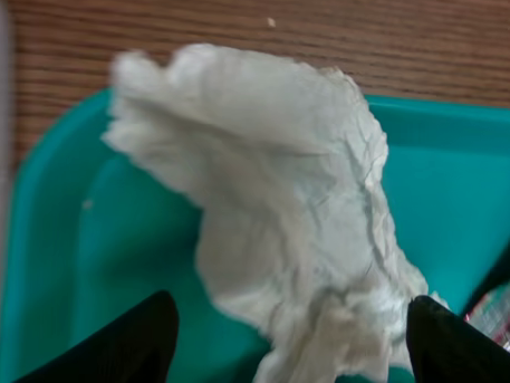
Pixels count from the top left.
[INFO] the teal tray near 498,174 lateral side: right
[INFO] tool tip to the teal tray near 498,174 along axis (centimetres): 6.0
